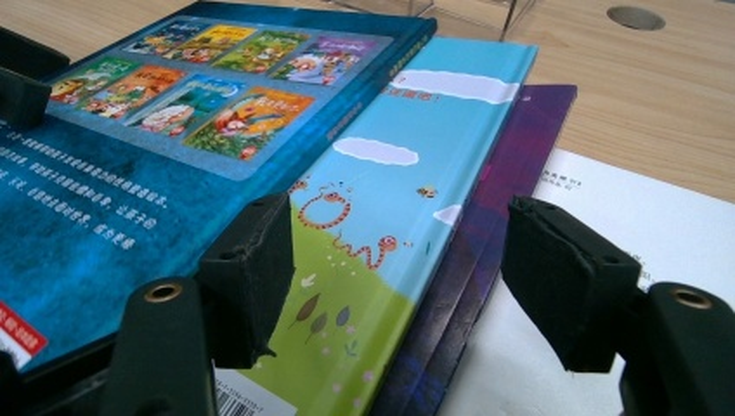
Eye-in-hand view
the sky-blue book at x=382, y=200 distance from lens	14.1 cm
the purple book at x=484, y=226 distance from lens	13.7 cm
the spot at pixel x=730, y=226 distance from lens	15.0 cm
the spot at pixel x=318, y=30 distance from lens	24.0 cm
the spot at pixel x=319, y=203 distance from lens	14.4 cm
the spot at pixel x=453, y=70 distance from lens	19.8 cm
